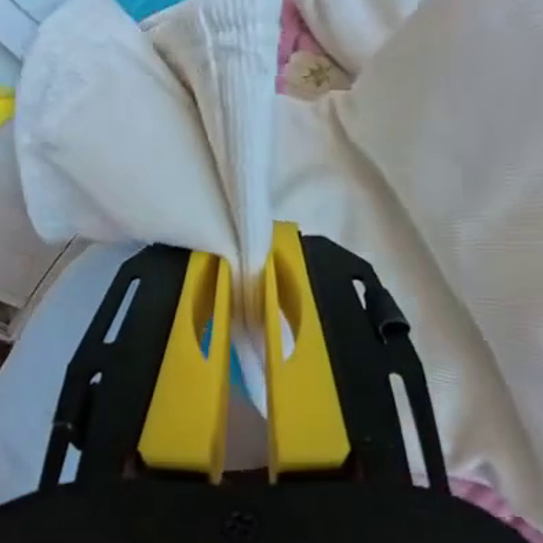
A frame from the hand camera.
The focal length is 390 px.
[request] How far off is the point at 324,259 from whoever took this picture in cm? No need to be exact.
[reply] 10
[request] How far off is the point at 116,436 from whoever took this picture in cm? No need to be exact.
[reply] 6
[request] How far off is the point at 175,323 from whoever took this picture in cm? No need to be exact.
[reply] 8
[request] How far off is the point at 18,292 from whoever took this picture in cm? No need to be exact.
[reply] 131
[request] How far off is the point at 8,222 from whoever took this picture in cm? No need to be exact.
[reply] 112
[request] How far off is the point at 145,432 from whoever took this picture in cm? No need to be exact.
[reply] 6
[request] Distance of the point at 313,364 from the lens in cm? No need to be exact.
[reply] 8
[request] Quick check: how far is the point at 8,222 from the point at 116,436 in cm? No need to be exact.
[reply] 137
